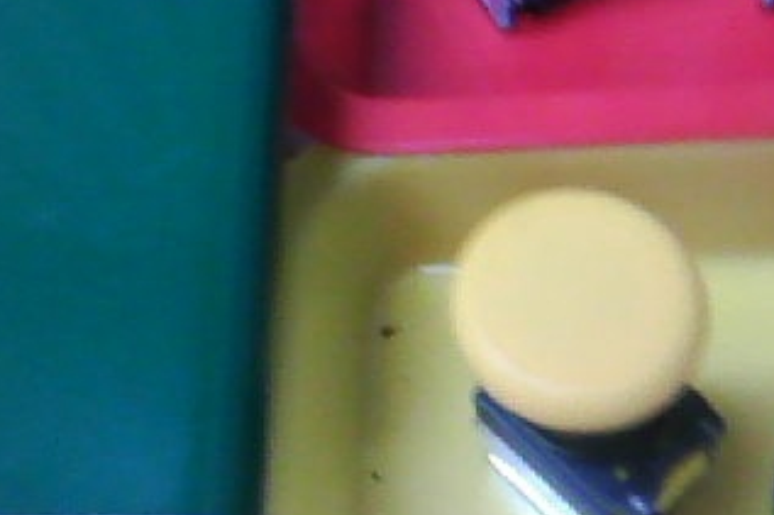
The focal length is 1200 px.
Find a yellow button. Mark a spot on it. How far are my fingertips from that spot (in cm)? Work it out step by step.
Where the fingertips would meet: at (394, 504), depth ≈ 11.7 cm
Yellow button: at (579, 301), depth ≈ 17.8 cm
Forward = object depth − fingertip depth = 17.8 − 11.7 = 6.1 cm
Right of the fingertips ≈ 2.9 cm
Down from the fingertips ≈ -1.3 cm
Straight-line distance = √(forward² + right² + down²) = √(6.1² + 2.9² + (-1.3)²) = 6.9 cm
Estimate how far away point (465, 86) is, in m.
0.294
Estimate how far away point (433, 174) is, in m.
0.256
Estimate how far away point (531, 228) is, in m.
0.186
